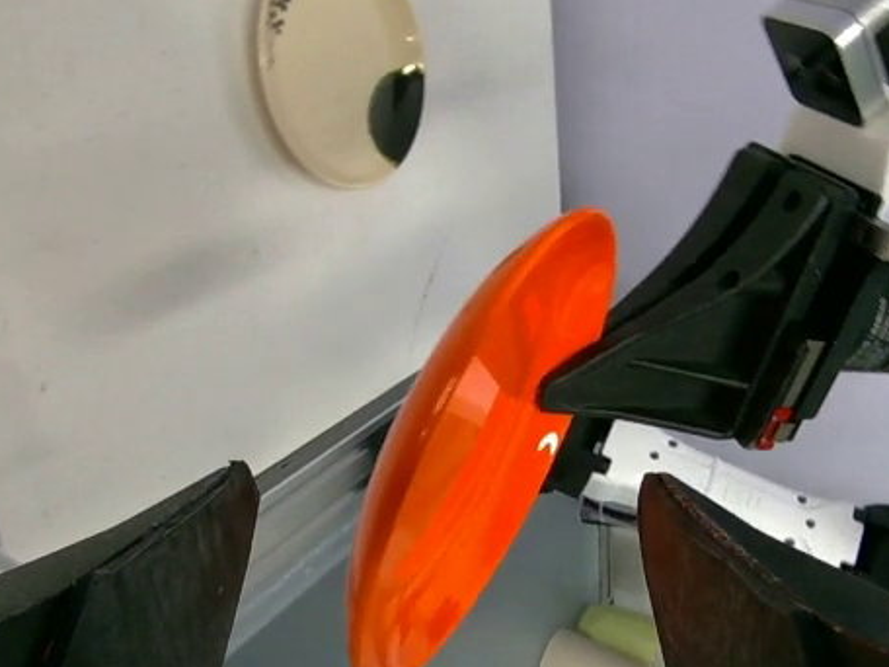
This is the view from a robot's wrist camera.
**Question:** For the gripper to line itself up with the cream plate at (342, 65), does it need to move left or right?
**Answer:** Left

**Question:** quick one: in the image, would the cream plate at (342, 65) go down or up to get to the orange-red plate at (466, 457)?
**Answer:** Down

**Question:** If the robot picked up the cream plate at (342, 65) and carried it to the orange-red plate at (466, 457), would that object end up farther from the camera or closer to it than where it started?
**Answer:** Closer

